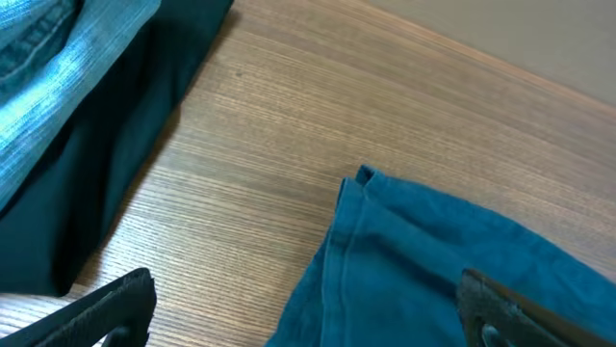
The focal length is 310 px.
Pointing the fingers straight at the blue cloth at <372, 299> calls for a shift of 2 inches to the right and 3 inches down.
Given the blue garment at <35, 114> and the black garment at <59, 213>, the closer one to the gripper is the black garment.
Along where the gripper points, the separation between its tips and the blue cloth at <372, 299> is 3 inches.
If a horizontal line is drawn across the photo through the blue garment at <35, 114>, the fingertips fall below it.
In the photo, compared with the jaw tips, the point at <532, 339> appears lower.
